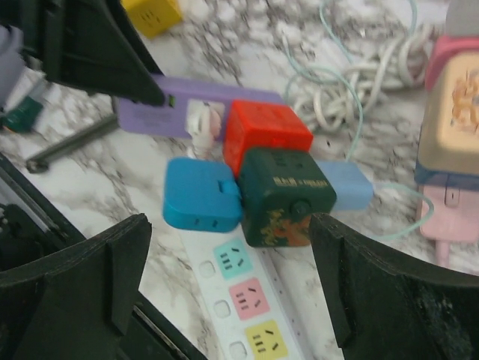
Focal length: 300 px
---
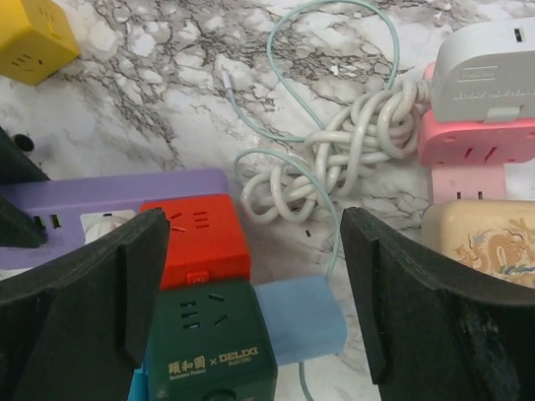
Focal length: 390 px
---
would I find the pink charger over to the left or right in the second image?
Right
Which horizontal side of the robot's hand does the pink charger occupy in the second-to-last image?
Right
